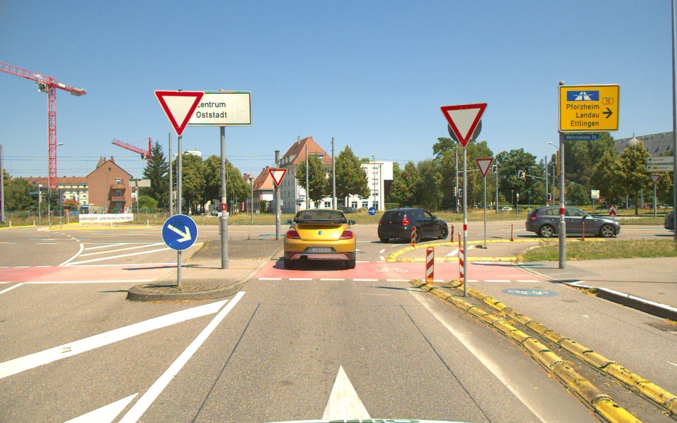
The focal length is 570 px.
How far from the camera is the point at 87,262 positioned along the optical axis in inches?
705

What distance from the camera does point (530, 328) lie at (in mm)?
7317

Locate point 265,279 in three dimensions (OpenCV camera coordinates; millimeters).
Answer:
(-1652, 1430, 11930)

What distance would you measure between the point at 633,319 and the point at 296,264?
26.5 feet

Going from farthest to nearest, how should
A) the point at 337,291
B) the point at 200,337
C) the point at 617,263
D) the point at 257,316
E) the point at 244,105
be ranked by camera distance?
the point at 617,263 → the point at 244,105 → the point at 337,291 → the point at 257,316 → the point at 200,337

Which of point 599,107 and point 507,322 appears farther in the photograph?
point 599,107

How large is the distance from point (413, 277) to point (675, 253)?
980 centimetres

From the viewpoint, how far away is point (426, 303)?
925 centimetres

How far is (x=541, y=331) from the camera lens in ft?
23.3

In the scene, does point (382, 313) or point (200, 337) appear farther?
point (382, 313)

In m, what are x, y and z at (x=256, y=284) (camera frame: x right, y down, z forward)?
(-1.72, 1.43, 11.25)

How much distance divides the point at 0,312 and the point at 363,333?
5837 mm

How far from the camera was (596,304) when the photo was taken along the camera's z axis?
9299 millimetres

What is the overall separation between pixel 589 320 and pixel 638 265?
7.63m

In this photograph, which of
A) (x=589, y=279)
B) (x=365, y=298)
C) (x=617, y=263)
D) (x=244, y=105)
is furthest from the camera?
(x=617, y=263)

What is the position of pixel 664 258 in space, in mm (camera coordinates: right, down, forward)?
(9091, 1367, 16136)

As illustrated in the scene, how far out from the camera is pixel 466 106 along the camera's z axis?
999 cm

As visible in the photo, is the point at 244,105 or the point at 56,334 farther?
the point at 244,105

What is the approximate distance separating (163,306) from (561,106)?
10353 millimetres

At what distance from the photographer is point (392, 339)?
6715 mm

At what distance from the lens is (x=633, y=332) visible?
719 centimetres

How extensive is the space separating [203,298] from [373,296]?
2889 millimetres

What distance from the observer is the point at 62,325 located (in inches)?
303
